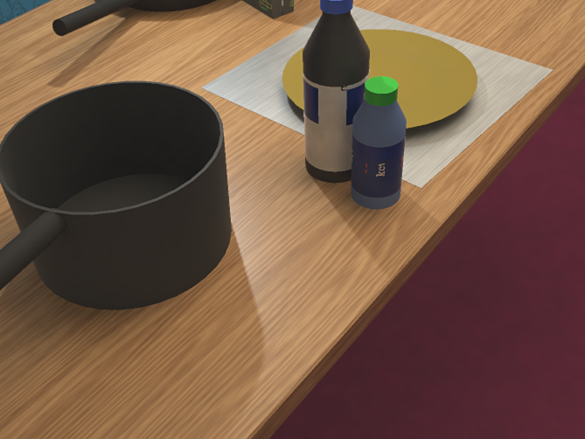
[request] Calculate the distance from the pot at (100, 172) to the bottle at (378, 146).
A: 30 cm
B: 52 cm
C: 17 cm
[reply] A
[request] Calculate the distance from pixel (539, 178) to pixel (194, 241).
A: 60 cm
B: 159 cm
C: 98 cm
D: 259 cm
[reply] B
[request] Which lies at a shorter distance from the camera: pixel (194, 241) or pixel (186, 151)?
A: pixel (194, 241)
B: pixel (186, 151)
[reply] A
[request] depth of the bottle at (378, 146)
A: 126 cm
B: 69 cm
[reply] B
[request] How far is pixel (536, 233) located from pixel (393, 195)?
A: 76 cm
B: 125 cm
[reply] B
